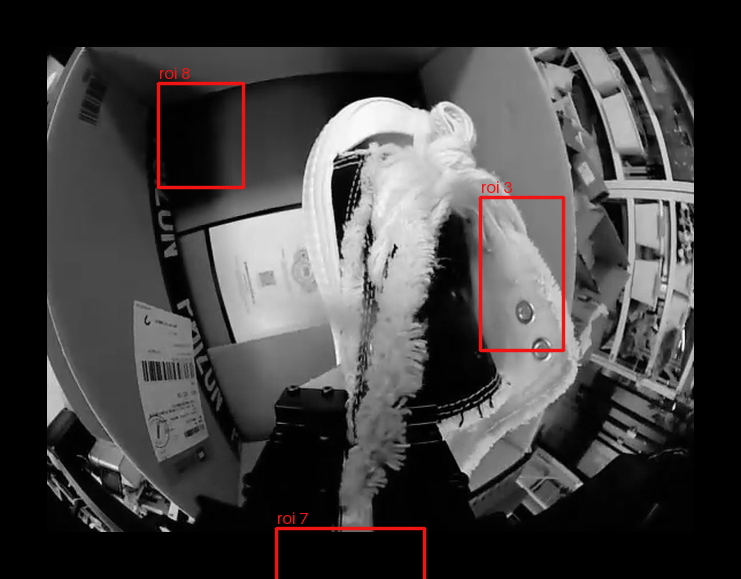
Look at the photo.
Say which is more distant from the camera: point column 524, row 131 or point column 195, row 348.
Point column 195, row 348
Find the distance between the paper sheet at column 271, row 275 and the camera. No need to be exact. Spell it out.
Twenty-one centimetres
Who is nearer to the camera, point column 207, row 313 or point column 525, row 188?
Point column 525, row 188
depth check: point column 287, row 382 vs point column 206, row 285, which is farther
Point column 287, row 382
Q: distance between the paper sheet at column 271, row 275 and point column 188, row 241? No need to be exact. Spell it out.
Nine centimetres
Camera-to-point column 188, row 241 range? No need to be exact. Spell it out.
Eighteen centimetres
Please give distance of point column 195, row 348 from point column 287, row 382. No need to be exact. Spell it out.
Ten centimetres
